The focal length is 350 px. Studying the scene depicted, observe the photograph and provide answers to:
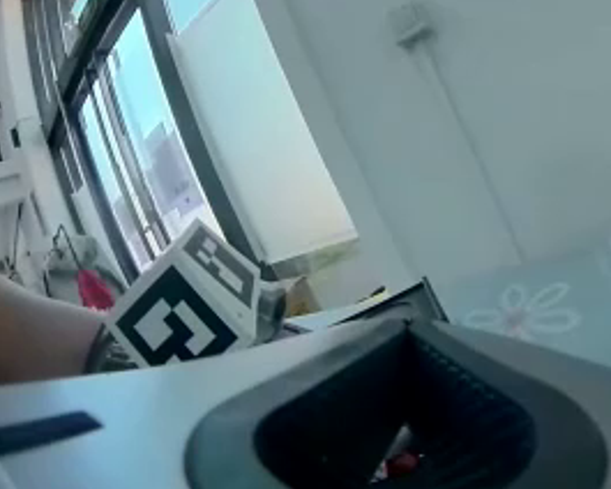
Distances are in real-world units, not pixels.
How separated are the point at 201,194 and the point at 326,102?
1209 mm

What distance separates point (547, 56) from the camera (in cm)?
48.0

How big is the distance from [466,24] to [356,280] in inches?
49.59

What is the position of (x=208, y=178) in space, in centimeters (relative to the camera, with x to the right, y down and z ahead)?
(-48.3, -30.7, 175.4)

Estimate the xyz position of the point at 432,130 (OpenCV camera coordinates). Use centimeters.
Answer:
(27.0, -24.5, 69.6)

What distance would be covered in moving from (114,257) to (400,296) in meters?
2.881

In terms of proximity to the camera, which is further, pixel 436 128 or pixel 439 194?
pixel 439 194

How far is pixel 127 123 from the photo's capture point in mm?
2153

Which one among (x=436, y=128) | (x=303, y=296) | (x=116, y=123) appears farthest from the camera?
(x=116, y=123)

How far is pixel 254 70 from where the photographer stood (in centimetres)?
136.1

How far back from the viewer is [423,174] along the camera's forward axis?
0.753 m

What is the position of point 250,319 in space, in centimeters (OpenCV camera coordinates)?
(-3.0, 4.0, 19.8)

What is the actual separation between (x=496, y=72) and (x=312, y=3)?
1.629 ft

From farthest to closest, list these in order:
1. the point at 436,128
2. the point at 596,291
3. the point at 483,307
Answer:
the point at 436,128 → the point at 483,307 → the point at 596,291

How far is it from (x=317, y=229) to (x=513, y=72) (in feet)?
3.508

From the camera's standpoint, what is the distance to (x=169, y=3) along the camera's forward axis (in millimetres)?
1581

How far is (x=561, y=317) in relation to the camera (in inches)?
12.30

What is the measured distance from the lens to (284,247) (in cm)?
168.7

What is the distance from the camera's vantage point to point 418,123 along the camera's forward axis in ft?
2.328

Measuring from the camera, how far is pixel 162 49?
1617 millimetres

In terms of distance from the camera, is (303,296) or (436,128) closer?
(436,128)

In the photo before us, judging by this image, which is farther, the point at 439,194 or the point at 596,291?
the point at 439,194

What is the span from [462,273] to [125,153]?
219.9cm
